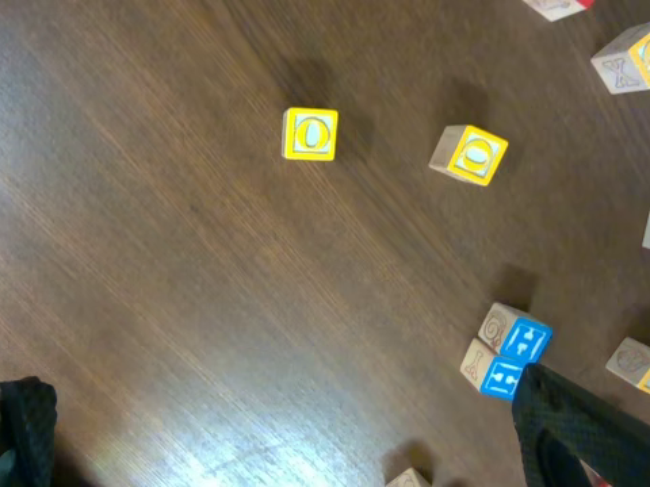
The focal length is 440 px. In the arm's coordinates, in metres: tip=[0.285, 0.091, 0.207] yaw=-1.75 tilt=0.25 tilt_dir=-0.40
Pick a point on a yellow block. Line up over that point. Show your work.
Yellow block: at (308, 122)
Where the gripper would land: (252, 228)
Offset right in the picture ≈ 0.033 m
Offset up in the picture ≈ 0.070 m
Picture right, in the arm's axes = (cos(yaw), sin(yaw)) = (cos(-1.75), sin(-1.75)) = (-0.178, -0.984)
Picture up, in the arm's axes = (-sin(yaw), cos(yaw)) = (0.984, -0.178)
Move = offset right × picture right + offset up × picture up = 0.033 × (-0.178, -0.984) + 0.070 × (0.984, -0.178) = (0.063, -0.045) m
Target = tip + move = (0.285, 0.091) + (0.063, -0.045) = (0.348, 0.046) m
Distance to move = √(0.063² + (-0.045)²) = 0.077 m
Lined up already (within 0.02 m)? 0.077 ≥ 0.02, so no
